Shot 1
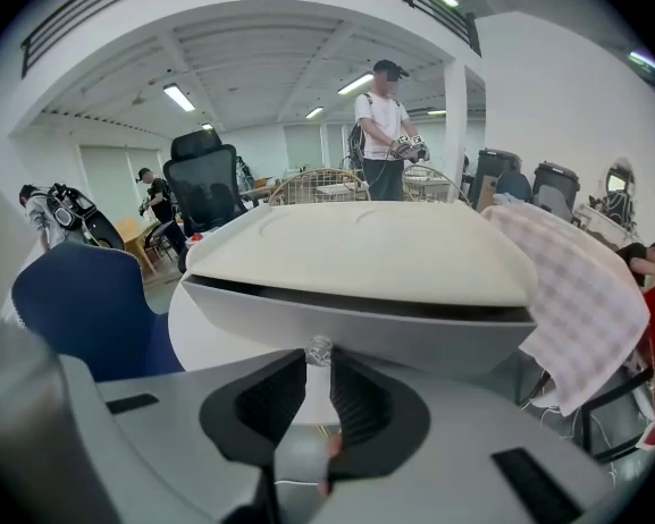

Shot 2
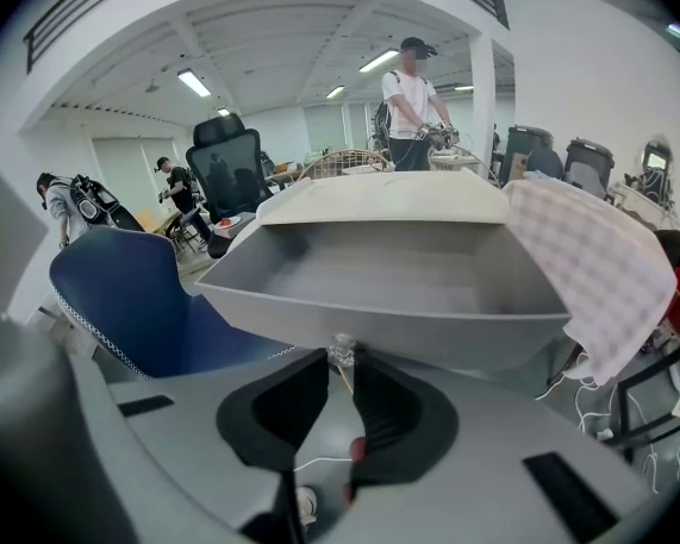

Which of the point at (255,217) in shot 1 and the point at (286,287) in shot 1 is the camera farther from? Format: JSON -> {"result": "point at (255,217) in shot 1"}
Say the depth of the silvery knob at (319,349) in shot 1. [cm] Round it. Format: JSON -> {"result_cm": 10}
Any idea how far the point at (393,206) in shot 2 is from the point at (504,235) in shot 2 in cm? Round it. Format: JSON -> {"result_cm": 9}
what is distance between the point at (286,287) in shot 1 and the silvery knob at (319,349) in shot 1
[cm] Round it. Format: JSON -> {"result_cm": 4}
